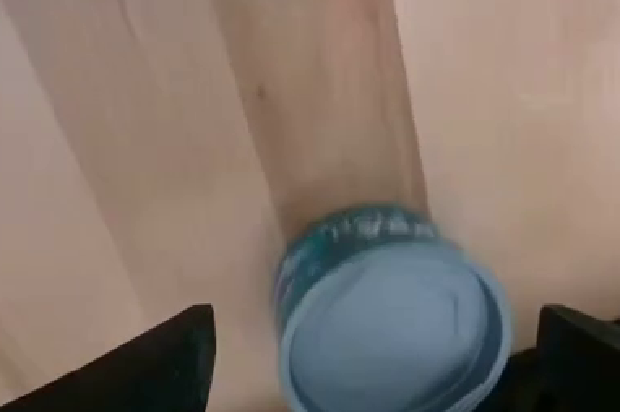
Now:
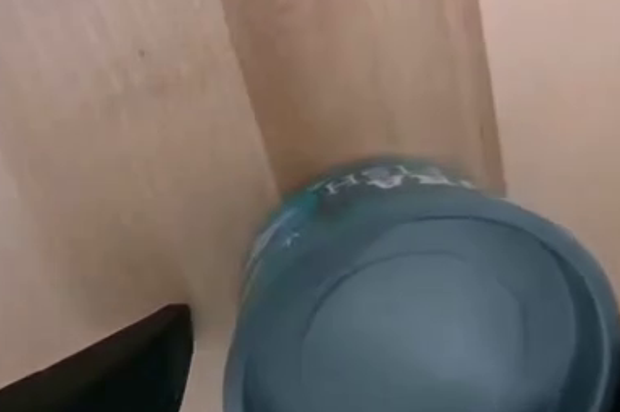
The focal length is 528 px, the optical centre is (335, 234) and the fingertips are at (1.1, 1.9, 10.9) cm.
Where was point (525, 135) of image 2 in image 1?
[443, 180]
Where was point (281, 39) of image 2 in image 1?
[284, 136]
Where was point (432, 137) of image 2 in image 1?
[380, 184]
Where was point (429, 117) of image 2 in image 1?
[379, 174]
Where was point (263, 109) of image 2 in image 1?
[273, 180]
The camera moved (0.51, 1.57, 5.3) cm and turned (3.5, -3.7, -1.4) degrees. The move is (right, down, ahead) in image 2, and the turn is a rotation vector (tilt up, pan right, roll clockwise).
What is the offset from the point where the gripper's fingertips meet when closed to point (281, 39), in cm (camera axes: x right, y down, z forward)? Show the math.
In image 1: (284, 136)
Lens distortion: small
With the camera's turn undone = (284, 136) rotated by (-3.5, 3.7, 1.4) degrees = (321, 169)
Disparity in y = 169 - 39 = 130 px
Pixels from centre = 169 - 234 = -65 px
Depth = (focal length * move down - pixels from centre * move ahead) / disparity = (528 * 1.57 - (-65) * 5.3) / 130 = (828.96 - (-344.5)) / 130 = 1173.46 / 130 = 9.0 cm
Right of the camera = (x - centre x) * depth / focal length = (281 - 335) * 9.0 / 528 = -0.9 cm
Down from the camera = (y - centre y) * depth / focal length = (39 - 234) * 9.0 / 528 = -3.3 cm
From the fingertips = (right, down, depth) - fingertips = (-0.9, -3.3, 9.0) - (1.1, 1.9, 10.9) = (-2.0, -5.2, -1.9) cm
Would closing now pinch that exact spot? no
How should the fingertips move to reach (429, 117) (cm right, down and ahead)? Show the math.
In image 1: (379, 174)
Lens distortion: small
With the camera's turn undone = (379, 174) rotated by (-3.5, 3.7, 1.4) degrees = (414, 208)
Disparity in y = 208 - 117 = 91 px
Pixels from centre = 208 - 234 = -26 px
Depth = (focal length * move down - pixels from centre * move ahead) / disparity = (528 * 1.57 - (-26) * 5.3) / 91 = (828.96 - (-137.8)) / 91 = 966.76 / 91 = 10.6 cm
Right of the camera = (x - centre x) * depth / focal length = (429 - 335) * 10.6 / 528 = 1.9 cm
Down from the camera = (y - centre y) * depth / focal length = (117 - 234) * 10.6 / 528 = -2.3 cm
From the fingertips = (right, down, depth) - fingertips = (1.9, -2.3, 10.6) - (1.1, 1.9, 10.9) = (0.8, -4.2, -0.3) cm
Would closing now pinch that exact spot? no
